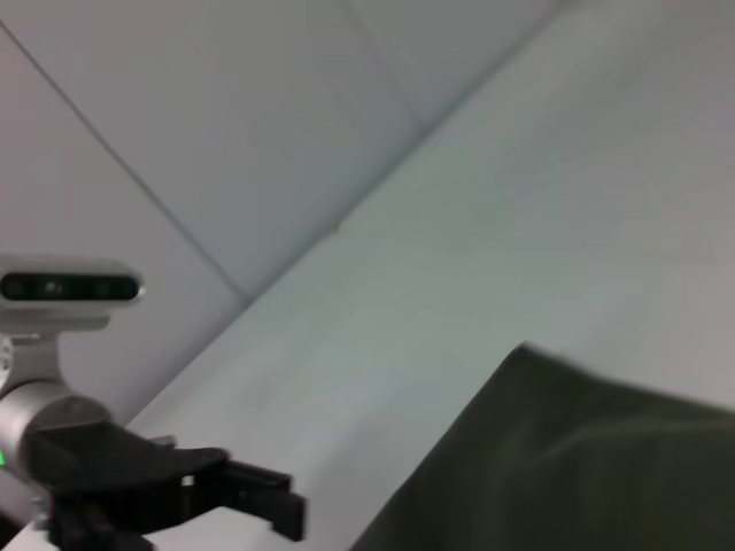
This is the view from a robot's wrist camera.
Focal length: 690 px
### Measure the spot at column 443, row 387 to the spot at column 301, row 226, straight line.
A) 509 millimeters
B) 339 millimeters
A

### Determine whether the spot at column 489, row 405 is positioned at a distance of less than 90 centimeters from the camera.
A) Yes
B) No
A

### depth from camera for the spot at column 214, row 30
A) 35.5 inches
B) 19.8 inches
A

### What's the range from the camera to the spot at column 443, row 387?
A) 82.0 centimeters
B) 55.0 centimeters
B

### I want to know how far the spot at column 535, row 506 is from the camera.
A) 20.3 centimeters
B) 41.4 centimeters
B

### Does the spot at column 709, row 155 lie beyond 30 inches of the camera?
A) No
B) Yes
A

